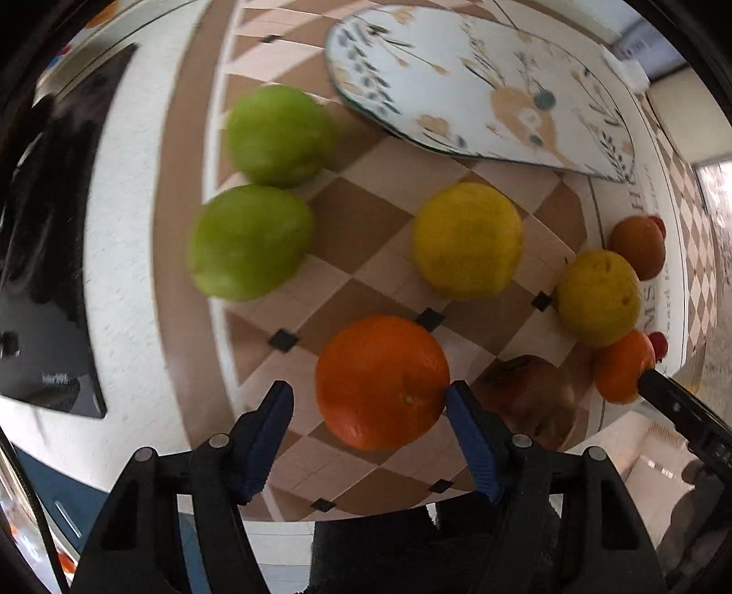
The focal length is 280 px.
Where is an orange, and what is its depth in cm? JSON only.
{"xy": [382, 374], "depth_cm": 10.3}
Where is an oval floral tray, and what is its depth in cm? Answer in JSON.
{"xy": [463, 85], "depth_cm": 14.2}
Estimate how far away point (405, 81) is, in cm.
13.8
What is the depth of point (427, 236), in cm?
11.5
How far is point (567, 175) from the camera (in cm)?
16.0
